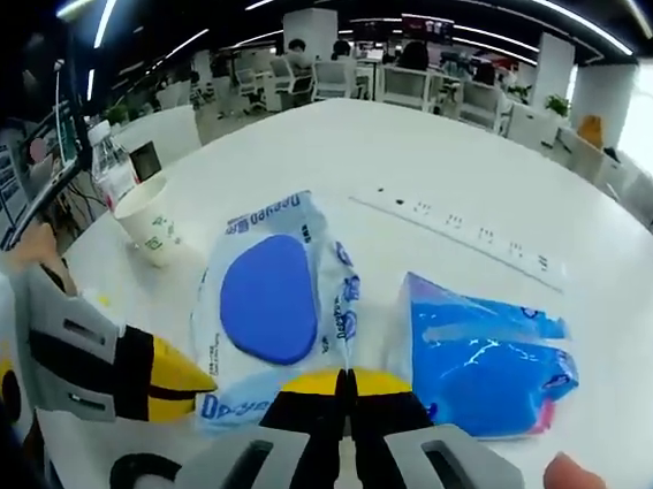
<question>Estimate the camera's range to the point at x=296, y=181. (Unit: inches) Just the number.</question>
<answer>13.8</answer>
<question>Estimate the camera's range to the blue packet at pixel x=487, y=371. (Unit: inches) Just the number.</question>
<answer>3.7</answer>
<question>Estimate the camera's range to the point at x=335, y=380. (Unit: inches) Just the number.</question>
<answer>3.7</answer>
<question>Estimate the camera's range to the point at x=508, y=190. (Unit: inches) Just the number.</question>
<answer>12.7</answer>
